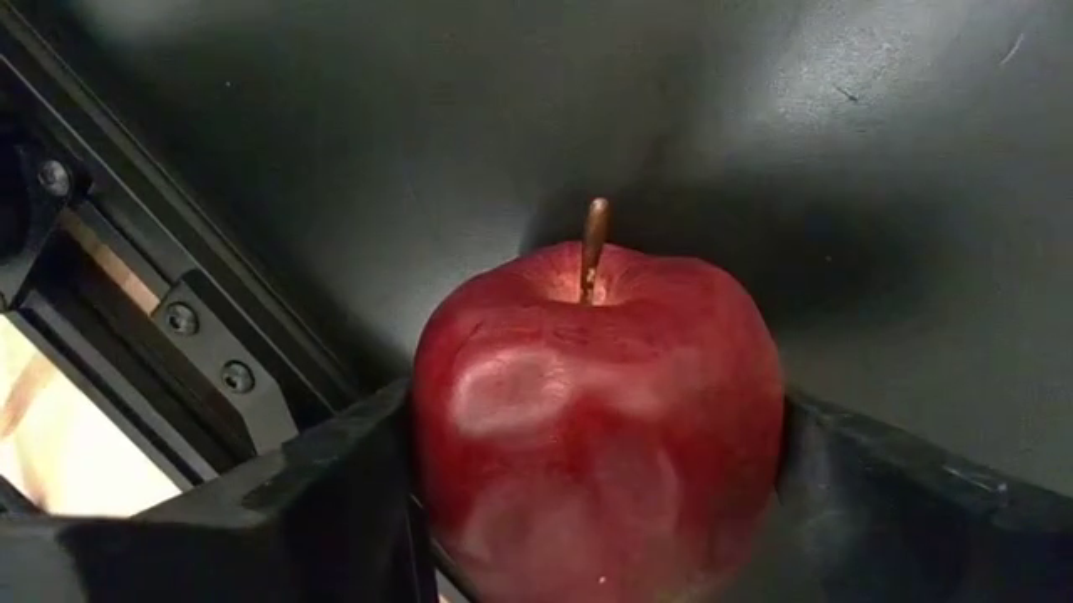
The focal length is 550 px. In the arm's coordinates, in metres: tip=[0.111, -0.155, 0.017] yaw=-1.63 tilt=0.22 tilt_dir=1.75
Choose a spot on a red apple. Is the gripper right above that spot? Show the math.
Red apple: pixel (597, 409)
Going straight down, the gripper lands at: (591, 401)
Offset right in the picture: about 0.004 m
Offset up in the picture: about 0.018 m
Picture right, in the arm's axes = (cos(yaw), sin(yaw)) = (cos(-1.63), sin(-1.63)) = (-0.059, -0.998)
Picture up, in the arm's axes = (-sin(yaw), cos(yaw)) = (0.998, -0.059)
Move = offset right * picture right + offset up * picture up = 0.004 * (-0.059, -0.998) + 0.018 * (0.998, -0.059) = (0.018, -0.005) m
New position = tip + move = (0.111, -0.155) + (0.018, -0.005) = (0.129, -0.160) m
Distance to move = sqrt(0.018^2 + (-0.005)^2) = 0.019 m
Lined up (within 0.02 m)? 0.019 < 0.02, so yes
